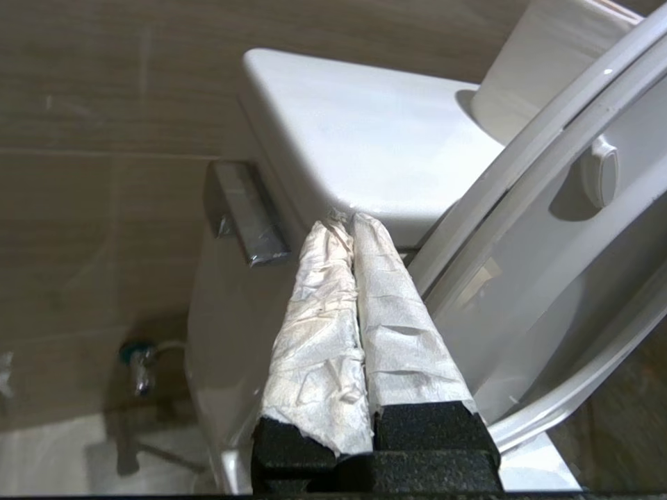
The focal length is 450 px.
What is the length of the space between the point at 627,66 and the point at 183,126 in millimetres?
374

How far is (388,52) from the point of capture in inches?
19.27

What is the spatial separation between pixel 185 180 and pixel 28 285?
22.9 cm

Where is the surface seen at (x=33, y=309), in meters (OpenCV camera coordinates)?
(-0.375, 0.074, 0.535)

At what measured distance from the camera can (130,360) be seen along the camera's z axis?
667 mm

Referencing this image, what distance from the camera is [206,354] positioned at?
0.446 meters

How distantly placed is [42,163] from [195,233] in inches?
7.30

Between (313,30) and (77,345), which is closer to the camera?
(313,30)

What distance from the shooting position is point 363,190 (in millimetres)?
236

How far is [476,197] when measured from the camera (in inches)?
8.54

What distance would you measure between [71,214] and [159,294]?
0.179m

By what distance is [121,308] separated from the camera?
0.598 meters

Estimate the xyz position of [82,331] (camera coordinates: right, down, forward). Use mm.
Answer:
(-348, 113, 600)

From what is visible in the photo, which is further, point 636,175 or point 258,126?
point 258,126

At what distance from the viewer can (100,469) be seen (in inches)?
28.33

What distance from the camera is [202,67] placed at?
0.413 metres

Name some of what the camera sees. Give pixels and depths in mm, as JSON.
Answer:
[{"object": "cistern", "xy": [372, 132], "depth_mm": 289}, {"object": "chrome flush handle", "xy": [243, 212], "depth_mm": 269}]

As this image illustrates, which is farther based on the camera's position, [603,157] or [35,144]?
[35,144]
